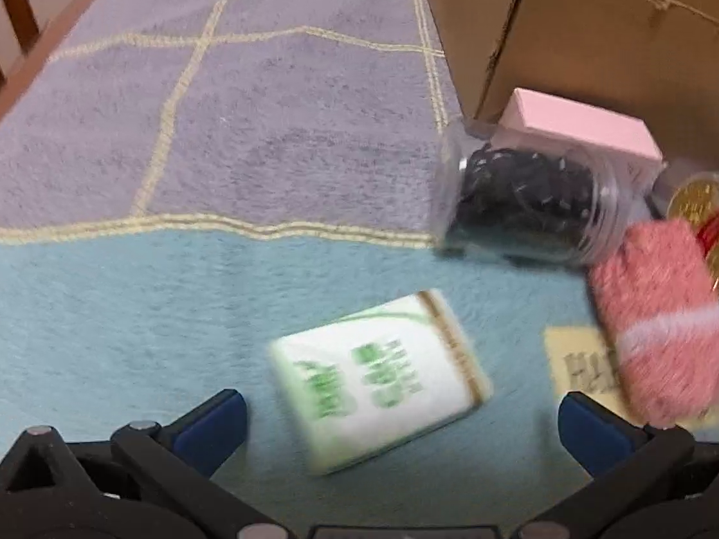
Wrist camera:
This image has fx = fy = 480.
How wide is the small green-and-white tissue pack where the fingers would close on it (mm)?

62

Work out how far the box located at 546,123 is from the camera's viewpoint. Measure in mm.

204

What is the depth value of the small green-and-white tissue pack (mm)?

148

